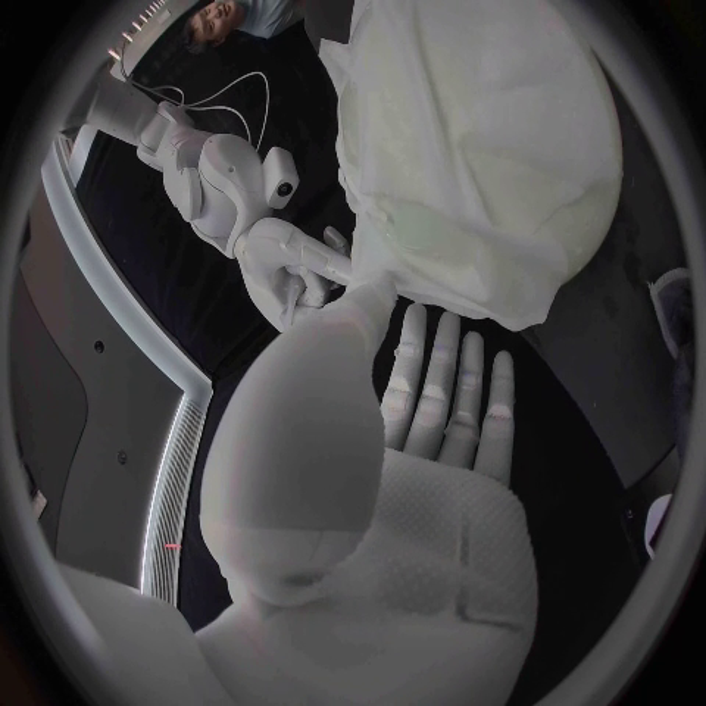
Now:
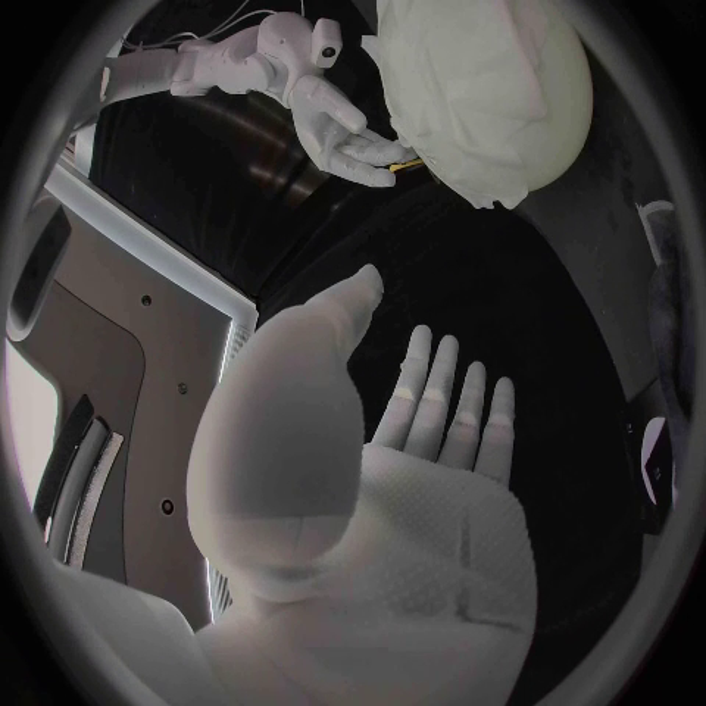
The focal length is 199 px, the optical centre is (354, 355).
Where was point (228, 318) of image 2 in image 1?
[180, 391]
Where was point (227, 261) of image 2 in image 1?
[187, 329]
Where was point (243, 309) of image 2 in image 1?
[197, 384]
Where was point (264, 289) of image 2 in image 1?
[222, 366]
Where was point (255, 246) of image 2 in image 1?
[216, 322]
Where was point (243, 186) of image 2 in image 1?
[213, 257]
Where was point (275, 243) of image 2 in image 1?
[237, 323]
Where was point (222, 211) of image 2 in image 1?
[189, 277]
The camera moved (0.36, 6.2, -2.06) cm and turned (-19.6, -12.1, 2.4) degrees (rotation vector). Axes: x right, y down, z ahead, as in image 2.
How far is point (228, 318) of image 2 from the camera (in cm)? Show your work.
In image 1: (180, 391)
Lens distortion: too large to triangulate
Depth by eye ≈ 134.2 cm
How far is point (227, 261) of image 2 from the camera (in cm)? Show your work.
In image 1: (187, 329)
Lens distortion: too large to triangulate
Depth by eye ≈ 127.7 cm
